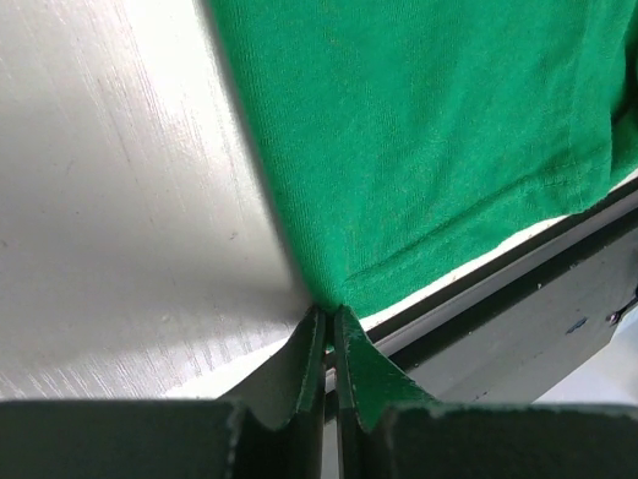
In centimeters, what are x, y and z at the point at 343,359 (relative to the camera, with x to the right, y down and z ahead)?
(0.5, 2.5, 9.8)

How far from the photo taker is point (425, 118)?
134 mm

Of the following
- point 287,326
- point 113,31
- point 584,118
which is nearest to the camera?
point 113,31

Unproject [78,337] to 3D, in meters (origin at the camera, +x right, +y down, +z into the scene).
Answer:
(-0.052, 0.021, 0.104)

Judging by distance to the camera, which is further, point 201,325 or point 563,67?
point 563,67

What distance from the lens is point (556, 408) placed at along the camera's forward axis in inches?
1.29

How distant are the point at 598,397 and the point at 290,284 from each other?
456mm

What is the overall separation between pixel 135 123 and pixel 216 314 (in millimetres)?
54

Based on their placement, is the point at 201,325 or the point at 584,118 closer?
the point at 201,325

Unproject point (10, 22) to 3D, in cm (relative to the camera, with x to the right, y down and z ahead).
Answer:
(-4.4, -3.1, 7.2)

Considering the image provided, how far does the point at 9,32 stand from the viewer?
0.237ft

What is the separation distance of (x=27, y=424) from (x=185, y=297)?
82 millimetres

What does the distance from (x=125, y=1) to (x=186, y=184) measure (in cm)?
3.4

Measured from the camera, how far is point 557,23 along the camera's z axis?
0.485ft

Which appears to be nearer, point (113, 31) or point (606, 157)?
point (113, 31)

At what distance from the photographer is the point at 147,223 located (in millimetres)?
99

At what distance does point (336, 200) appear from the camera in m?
0.128

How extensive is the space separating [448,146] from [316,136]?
51 millimetres

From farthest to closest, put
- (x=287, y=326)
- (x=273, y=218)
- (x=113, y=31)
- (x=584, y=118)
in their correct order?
(x=584, y=118) → (x=287, y=326) → (x=273, y=218) → (x=113, y=31)

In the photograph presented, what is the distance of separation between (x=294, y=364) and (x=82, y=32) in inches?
2.66

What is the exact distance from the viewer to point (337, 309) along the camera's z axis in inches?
5.42

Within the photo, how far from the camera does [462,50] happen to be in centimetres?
13.0

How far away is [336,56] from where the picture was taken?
0.107 m
